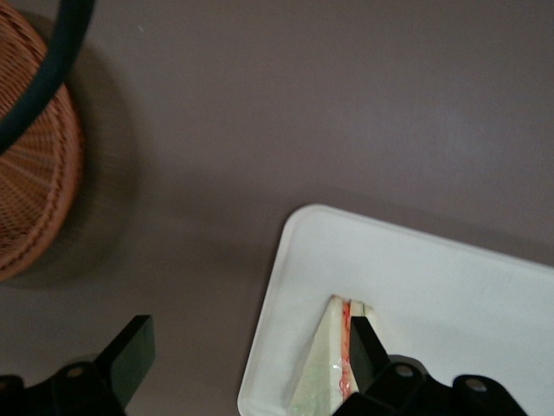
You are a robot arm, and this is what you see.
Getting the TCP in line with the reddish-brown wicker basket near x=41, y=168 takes 0.230 m to the left and 0.067 m up.
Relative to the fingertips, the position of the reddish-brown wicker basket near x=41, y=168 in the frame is higher.
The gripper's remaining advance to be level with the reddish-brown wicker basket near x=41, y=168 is 0.192 m.
